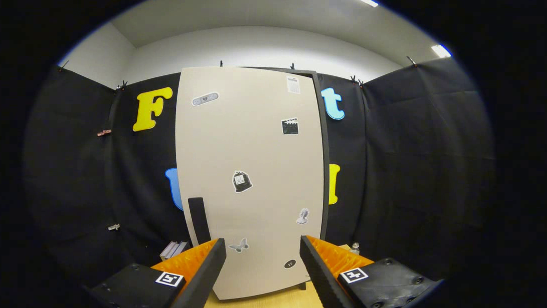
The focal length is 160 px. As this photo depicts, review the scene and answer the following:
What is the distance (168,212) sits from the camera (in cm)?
78.7

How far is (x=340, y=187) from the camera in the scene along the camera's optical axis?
1138mm

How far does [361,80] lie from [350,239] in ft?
5.749

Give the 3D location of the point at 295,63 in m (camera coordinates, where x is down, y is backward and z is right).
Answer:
(-0.910, -1.219, 0.203)

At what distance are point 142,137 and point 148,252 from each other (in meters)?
0.942

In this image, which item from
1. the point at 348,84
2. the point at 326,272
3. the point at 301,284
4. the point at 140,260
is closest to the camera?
the point at 326,272

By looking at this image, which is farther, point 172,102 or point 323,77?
point 323,77

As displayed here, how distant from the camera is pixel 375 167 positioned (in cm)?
110.4

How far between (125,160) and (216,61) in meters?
1.077

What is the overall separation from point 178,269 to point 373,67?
7.558 feet

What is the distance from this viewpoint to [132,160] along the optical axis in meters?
0.759

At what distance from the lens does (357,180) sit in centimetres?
115.8

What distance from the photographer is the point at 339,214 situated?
113.1cm

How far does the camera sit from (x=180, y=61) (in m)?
1.000

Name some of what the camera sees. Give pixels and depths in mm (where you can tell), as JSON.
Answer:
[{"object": "pale plaster wall", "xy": [257, 49], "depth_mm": 1134}, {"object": "closed cabinet door", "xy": [249, 178]}, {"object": "pale ceiling", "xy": [247, 9]}]

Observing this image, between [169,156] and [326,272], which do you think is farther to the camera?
[169,156]

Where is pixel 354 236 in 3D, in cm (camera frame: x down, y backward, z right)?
(80.8, -115.1, 74.5)

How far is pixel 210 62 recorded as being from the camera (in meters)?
1.046
